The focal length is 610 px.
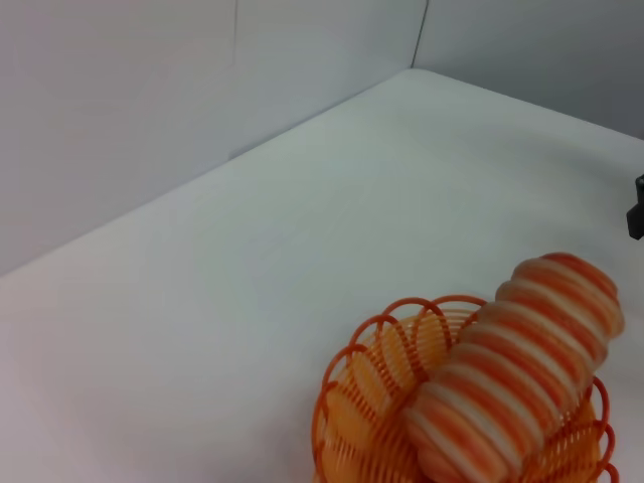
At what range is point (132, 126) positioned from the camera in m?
0.46

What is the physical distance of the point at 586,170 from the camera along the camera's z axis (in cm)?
68.0

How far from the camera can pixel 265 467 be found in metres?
0.33

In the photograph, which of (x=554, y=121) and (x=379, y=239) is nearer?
(x=379, y=239)

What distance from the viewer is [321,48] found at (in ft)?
2.13

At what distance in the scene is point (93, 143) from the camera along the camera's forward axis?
434 millimetres

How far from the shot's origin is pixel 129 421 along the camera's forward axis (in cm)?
34.0

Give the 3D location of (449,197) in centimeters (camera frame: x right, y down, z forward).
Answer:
(12.9, -4.5, 59.0)

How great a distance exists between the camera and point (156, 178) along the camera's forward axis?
20.00 inches

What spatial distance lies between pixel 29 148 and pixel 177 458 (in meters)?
0.21

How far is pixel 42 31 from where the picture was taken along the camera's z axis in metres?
0.37

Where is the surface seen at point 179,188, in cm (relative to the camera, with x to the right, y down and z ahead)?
(-11.9, -4.9, 53.8)

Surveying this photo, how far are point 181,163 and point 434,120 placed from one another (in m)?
0.34

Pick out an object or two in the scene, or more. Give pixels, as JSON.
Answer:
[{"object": "basket", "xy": [374, 401]}]

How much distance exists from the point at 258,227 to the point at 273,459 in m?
0.22

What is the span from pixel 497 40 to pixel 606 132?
192 millimetres

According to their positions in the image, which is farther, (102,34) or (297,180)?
(297,180)
